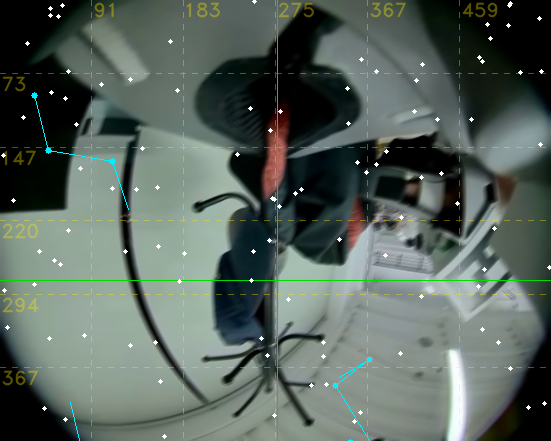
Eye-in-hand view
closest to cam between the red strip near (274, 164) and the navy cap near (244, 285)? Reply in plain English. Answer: The red strip is closer to the camera.
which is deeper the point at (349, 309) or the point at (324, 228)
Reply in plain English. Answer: The point at (349, 309) lies farther out.
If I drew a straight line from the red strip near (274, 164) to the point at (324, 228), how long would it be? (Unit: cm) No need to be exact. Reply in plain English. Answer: Estimated: 7 centimeters.
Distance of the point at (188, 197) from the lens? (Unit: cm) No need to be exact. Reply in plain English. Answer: 43 centimeters or so.
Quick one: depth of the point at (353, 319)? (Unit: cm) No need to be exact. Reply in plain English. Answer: Roughly 189 centimeters from the viewpoint.
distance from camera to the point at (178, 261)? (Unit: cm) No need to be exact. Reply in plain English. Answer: The depth is 42 centimeters.
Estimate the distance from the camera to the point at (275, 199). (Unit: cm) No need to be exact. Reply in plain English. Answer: Depth: 11 centimeters.
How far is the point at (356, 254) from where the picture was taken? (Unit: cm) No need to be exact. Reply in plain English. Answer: Depth: 170 centimeters.
